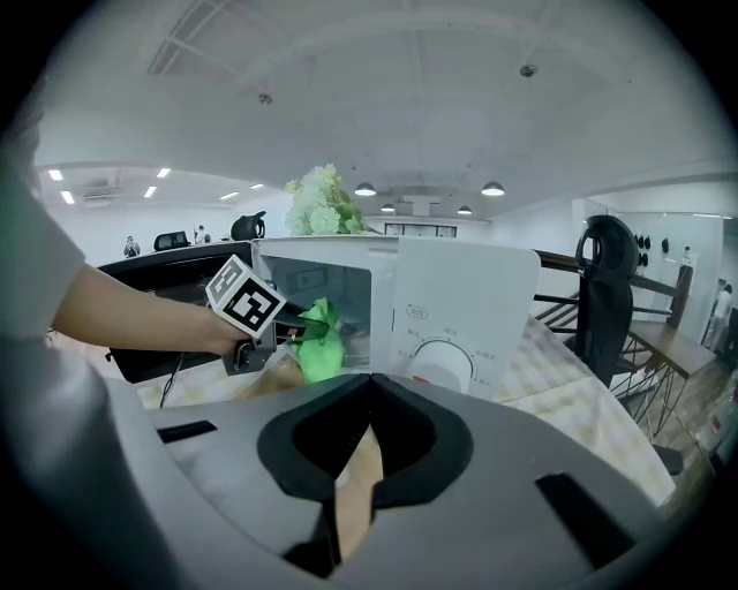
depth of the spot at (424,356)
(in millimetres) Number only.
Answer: 103
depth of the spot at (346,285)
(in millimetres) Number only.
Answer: 552
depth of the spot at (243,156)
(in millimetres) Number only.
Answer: 2251
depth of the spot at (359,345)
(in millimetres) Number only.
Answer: 352
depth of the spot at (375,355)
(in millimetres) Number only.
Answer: 187
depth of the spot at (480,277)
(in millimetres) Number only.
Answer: 83
